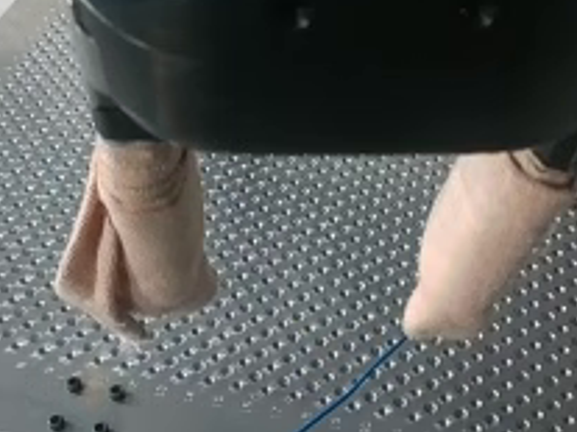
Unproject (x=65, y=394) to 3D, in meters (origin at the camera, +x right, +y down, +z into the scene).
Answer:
(-0.149, 0.120, 0.563)

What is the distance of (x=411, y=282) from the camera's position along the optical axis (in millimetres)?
651

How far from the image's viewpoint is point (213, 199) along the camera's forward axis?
2.344 ft

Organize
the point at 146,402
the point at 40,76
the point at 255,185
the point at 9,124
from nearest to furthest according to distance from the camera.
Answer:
the point at 146,402, the point at 255,185, the point at 9,124, the point at 40,76

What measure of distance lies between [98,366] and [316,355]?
15.1 cm

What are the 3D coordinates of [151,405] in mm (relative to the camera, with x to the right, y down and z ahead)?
(-91, 126, 559)

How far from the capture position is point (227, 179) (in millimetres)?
734

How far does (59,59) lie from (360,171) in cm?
34.2

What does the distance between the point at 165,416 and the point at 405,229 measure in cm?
25.7

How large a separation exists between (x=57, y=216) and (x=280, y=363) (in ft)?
0.77

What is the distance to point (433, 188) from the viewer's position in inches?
28.91

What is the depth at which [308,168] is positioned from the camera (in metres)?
0.75

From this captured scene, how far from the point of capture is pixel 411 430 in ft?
1.81

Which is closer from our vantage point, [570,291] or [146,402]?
[146,402]

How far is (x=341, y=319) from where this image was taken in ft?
2.04

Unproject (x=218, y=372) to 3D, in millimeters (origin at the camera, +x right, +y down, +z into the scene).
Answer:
(-48, 108, 580)

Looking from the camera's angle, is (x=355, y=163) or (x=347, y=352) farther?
(x=355, y=163)

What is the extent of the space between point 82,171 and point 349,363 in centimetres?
30.3

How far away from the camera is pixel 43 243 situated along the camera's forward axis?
26.30 inches

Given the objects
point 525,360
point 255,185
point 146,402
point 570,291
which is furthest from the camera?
point 255,185

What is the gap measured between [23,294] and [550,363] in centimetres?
38.5

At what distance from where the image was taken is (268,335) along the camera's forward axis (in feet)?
1.99
